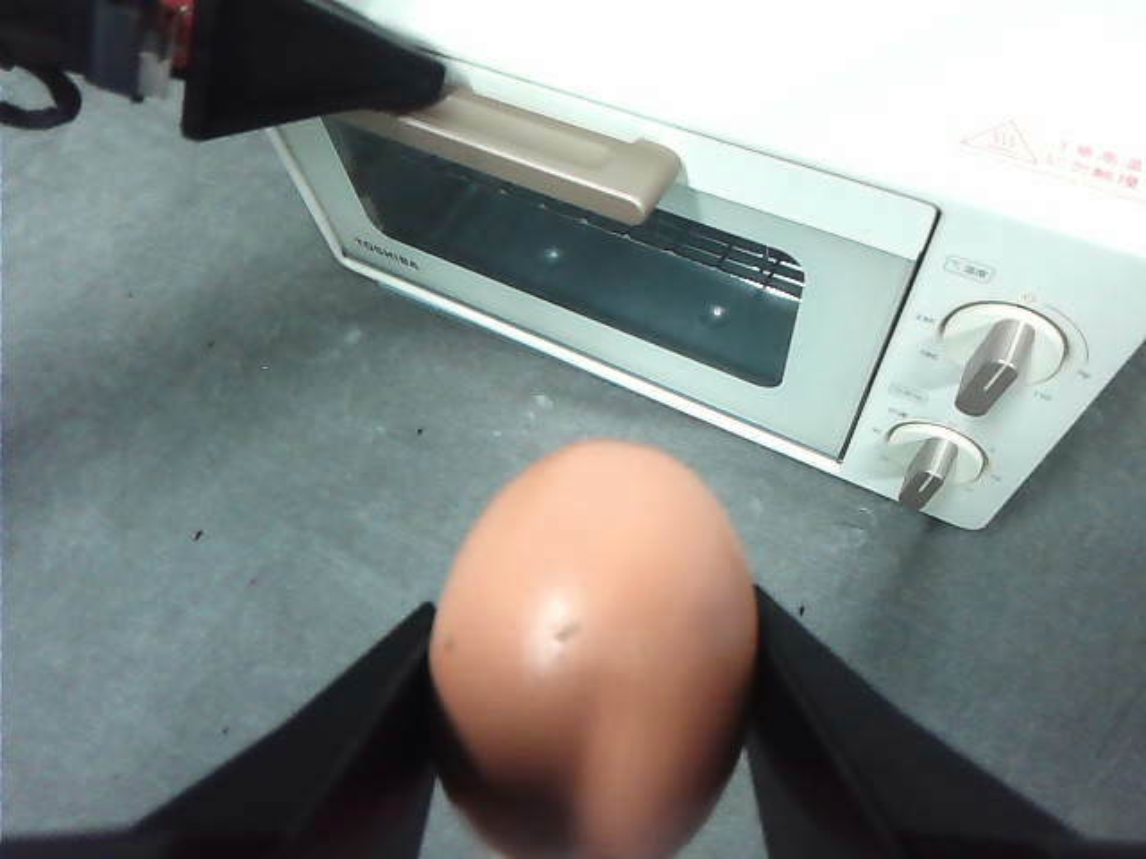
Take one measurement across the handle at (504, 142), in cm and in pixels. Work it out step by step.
Physical size ≈ 2.4 cm
Edges: (493, 176), (517, 108)
Apparent size = √((517 − 493)² + (176 − 108)²) = 72 px
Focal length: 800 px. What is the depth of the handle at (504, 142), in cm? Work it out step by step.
Depth = focal length × physical size / apparent size = 800 × 2.4 / 72 = 26.7 cm
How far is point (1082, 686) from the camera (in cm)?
34.6
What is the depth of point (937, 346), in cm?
27.1
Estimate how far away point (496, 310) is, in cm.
42.4
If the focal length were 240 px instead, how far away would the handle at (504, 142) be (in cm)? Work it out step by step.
Depth = focal length × physical size / apparent size = 240 × 2.4 / 72 = 8.0 cm
